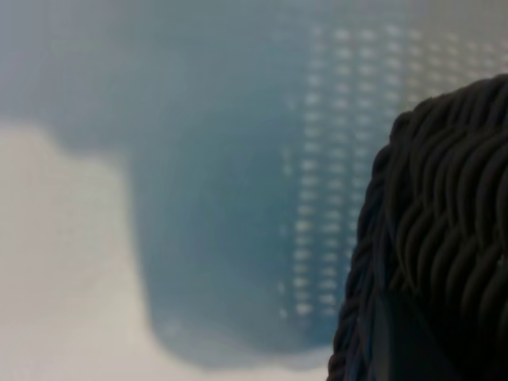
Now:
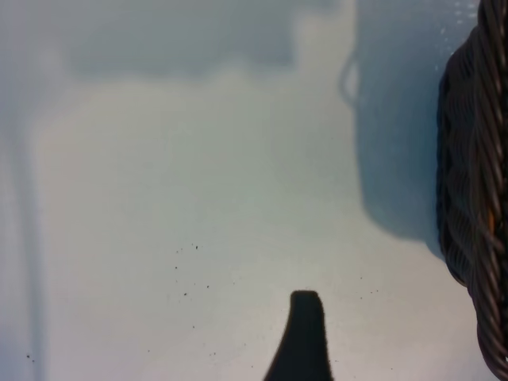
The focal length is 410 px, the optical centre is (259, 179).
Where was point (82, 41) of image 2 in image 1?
out of view
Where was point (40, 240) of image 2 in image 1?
out of view
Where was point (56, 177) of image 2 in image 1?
out of view
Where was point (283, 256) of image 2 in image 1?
out of view
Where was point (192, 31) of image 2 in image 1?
out of view
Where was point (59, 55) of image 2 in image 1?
out of view
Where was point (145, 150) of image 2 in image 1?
out of view
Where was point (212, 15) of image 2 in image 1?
out of view
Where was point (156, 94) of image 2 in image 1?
out of view
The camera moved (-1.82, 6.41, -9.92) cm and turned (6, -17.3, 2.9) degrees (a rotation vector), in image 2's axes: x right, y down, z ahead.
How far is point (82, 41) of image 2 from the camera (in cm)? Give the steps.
Same point in image 1: out of view, so can't triangulate
Estimated depth ≈ 26.2 cm
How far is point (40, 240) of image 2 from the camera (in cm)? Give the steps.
Same point in image 1: out of view, so can't triangulate
Estimated depth ≈ 28.0 cm
